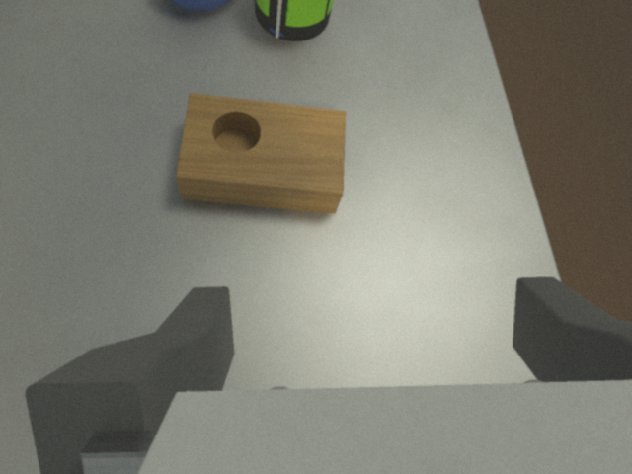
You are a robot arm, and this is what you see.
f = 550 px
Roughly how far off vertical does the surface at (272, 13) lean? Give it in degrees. 0
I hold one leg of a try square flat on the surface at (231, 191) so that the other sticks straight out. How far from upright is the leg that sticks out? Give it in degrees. 90
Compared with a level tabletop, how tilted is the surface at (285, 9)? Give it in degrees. 90
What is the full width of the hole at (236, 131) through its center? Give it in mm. 24
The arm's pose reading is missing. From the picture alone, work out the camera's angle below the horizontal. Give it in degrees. 67
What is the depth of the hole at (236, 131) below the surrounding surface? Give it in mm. 16
